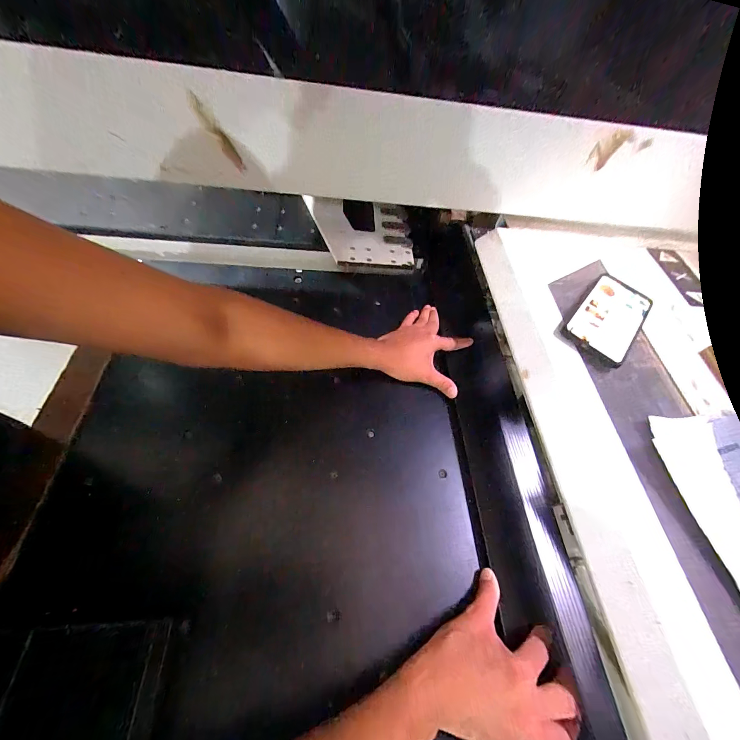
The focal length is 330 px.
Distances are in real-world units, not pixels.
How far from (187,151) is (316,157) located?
17.6 centimetres

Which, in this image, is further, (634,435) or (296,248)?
(296,248)

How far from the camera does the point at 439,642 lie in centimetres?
30.8

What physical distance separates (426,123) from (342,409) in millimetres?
408

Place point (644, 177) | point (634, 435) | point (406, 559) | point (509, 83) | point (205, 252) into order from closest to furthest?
point (634, 435) → point (406, 559) → point (509, 83) → point (644, 177) → point (205, 252)

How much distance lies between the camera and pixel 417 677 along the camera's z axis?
28.2cm

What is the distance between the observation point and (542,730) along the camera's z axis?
0.923ft

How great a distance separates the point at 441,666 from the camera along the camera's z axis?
11.42 inches

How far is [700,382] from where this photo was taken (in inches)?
17.10

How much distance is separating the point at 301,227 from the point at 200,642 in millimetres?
682

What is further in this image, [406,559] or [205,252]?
[205,252]

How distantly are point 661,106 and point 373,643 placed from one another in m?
0.877

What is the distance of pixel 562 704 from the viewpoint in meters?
0.286

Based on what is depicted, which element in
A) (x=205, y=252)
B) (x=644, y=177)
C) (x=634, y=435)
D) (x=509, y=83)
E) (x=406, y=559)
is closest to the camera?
(x=634, y=435)

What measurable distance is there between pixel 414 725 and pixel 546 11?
709 millimetres

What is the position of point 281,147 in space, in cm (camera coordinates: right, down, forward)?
(-11.6, -29.1, 42.8)

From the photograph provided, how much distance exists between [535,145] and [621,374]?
1.186 feet

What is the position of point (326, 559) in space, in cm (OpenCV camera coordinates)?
(-5.8, 25.5, 44.0)

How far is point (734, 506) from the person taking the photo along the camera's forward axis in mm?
340

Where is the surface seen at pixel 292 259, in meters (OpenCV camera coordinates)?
(-0.166, -0.236, 0.701)

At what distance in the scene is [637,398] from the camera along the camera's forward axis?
40.2cm

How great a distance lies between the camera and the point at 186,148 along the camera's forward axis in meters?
0.437

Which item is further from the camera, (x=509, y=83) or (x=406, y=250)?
(x=406, y=250)
